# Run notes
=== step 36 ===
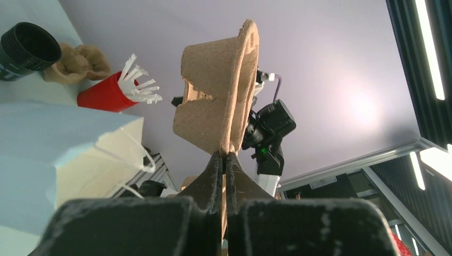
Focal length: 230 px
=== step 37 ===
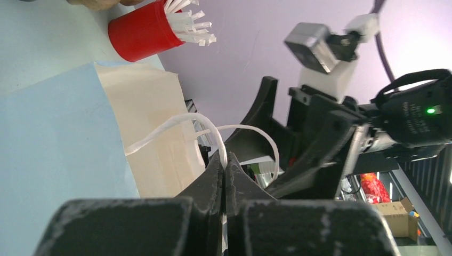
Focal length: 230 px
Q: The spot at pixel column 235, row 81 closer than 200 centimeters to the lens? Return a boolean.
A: true
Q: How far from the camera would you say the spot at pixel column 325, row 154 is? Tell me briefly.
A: 17.9 centimeters or so.
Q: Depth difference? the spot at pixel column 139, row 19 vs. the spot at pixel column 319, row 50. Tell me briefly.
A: I'd say 30.8 centimeters.
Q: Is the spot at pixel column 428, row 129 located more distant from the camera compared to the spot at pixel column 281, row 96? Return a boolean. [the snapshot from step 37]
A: false
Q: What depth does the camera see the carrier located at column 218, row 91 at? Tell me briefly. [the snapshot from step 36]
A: About 14.0 centimeters.
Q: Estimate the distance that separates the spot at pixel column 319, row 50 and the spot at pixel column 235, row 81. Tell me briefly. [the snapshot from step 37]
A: Around 59.8 centimeters.
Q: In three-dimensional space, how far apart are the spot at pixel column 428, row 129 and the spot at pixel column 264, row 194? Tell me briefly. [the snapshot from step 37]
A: My estimate is 19.7 centimeters.
